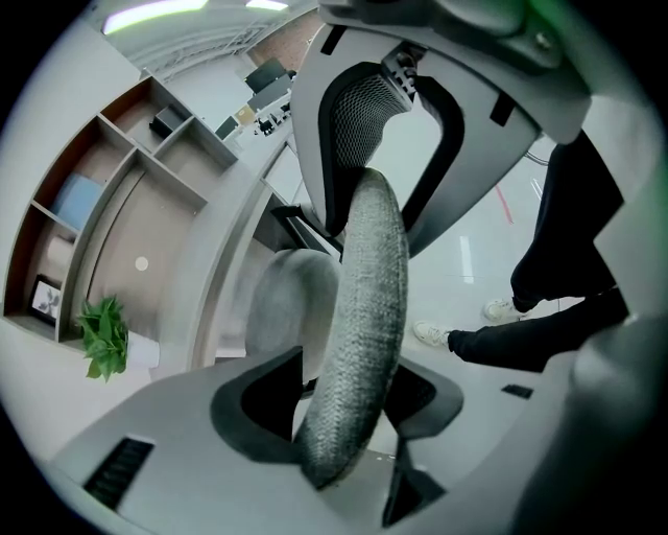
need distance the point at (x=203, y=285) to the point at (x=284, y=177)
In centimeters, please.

40.5 cm

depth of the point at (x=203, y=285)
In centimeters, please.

25.5 cm

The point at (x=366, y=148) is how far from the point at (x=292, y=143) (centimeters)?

57.1 cm

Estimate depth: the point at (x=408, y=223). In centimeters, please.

6.3 cm

